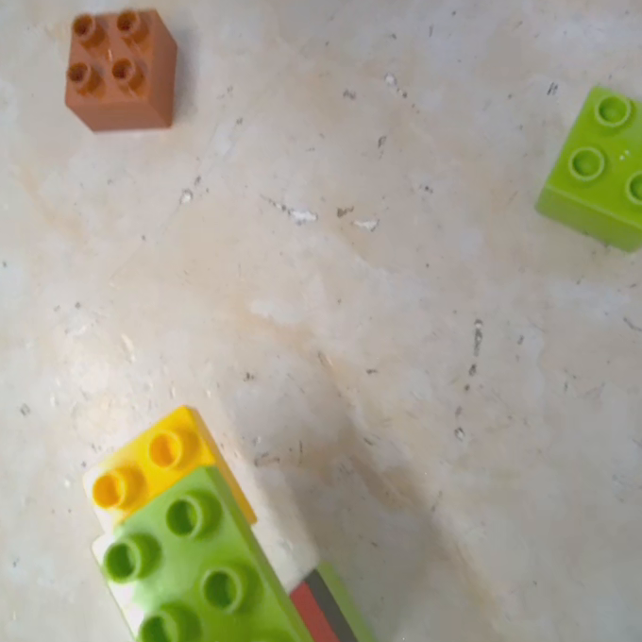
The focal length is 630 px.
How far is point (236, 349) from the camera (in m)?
0.21
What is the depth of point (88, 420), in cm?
22.0
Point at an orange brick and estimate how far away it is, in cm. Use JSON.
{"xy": [124, 51], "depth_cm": 21.9}
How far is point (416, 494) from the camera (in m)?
0.19
